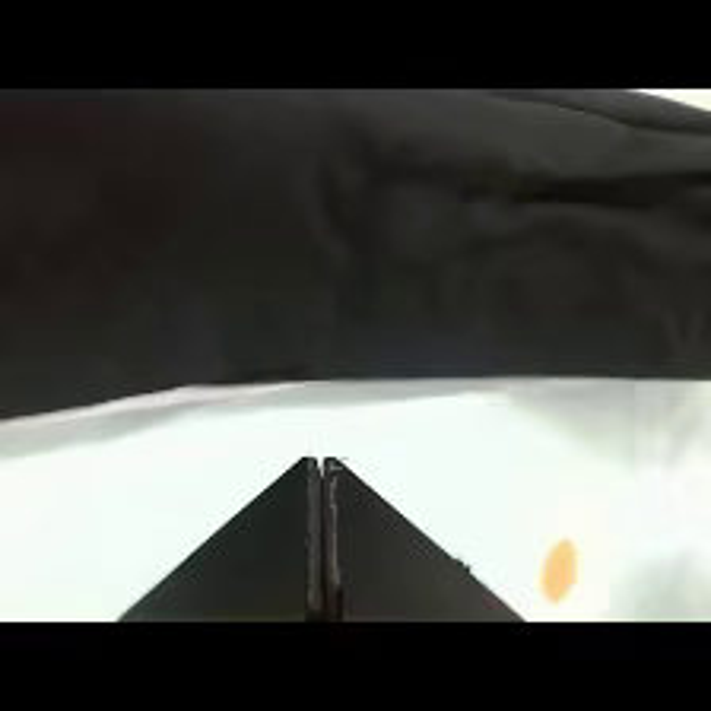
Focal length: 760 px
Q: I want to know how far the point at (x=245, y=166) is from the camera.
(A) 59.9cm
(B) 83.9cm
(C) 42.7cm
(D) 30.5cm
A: D
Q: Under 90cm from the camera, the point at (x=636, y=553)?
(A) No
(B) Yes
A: B
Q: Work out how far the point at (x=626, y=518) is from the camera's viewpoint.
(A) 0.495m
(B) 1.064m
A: A
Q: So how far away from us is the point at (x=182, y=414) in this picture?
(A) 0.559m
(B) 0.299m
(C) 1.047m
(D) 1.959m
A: B
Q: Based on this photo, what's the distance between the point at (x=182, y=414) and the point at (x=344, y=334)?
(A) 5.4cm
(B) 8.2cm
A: B
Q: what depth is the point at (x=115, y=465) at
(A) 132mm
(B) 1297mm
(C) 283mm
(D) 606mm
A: C
